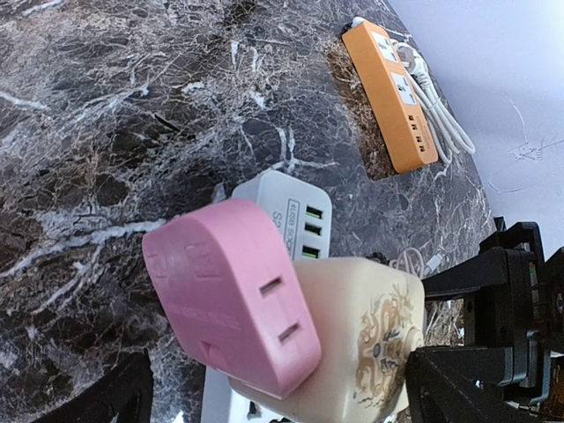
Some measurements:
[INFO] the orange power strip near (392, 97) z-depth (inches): 10.0
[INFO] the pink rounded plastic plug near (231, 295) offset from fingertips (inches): left: 0.5, up: 1.6, back: 0.3
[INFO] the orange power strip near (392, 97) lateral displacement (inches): right: 4.2
